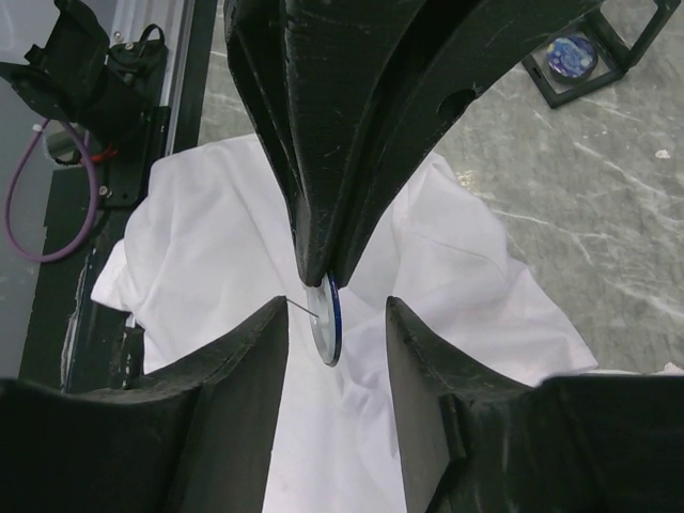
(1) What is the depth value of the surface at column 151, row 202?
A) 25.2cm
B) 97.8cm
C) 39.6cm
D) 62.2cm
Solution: C
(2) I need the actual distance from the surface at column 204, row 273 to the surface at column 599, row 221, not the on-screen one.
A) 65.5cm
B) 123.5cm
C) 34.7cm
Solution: C
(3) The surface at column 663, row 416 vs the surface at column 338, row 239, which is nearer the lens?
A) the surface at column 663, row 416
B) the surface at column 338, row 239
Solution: A
